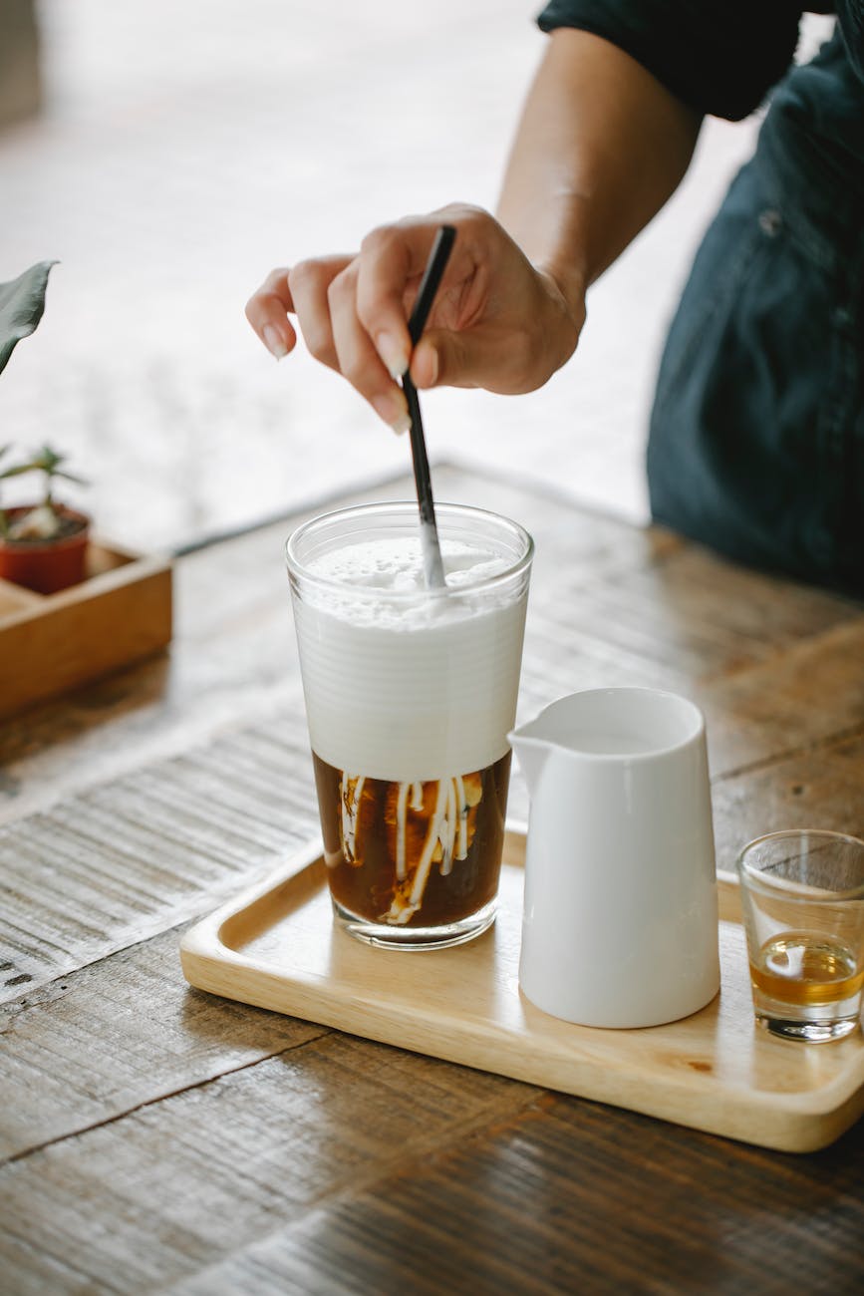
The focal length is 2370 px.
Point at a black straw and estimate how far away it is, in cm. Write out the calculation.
Pixel: (415, 407)
Edge pixels: (428, 586), (443, 225)
Apparent size = √((443 - 428)² + (586 - 225)²) = 361 px
True size ≈ 12.5 cm
Depth = focal length · true size / apparent size = 2370 · 12.5 / 361 = 82.1 cm
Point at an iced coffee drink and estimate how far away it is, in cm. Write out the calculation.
Pixel: (411, 711)
Edge pixels: (407, 504), (415, 944)
Apparent size = √((415 - 407)² + (944 - 504)²) = 440 px
True size ≈ 15.4 cm
Depth = focal length · true size / apparent size = 2370 · 15.4 / 440 = 83.0 cm
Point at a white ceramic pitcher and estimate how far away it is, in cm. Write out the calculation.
Pixel: (619, 859)
Edge pixels: (614, 688), (622, 1025)
Apparent size = √((622 - 614)² + (1025 - 688)²) = 337 px
True size ≈ 11.4 cm
Depth = focal length · true size / apparent size = 2370 · 11.4 / 337 = 80.2 cm
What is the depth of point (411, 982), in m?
0.840
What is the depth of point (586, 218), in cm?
105.6
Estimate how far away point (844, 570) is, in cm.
122.7
